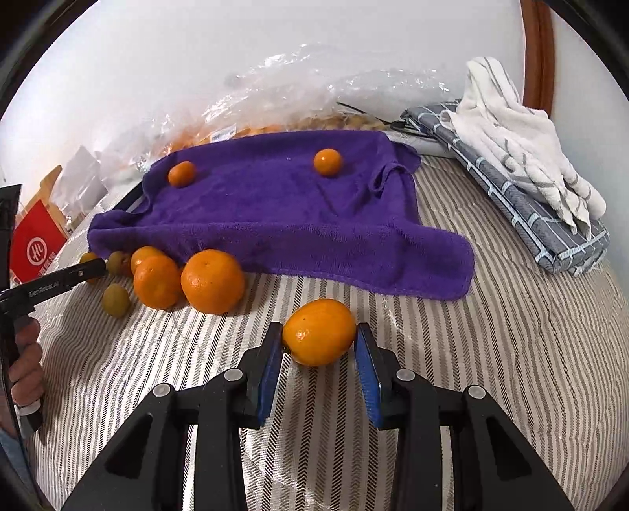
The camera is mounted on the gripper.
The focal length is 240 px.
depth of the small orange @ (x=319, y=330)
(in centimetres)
10 cm.
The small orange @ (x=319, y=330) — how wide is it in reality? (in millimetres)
33 mm.
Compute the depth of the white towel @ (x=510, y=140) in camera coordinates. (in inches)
7 in.
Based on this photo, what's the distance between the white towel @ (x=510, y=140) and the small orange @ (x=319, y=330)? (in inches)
10 in.
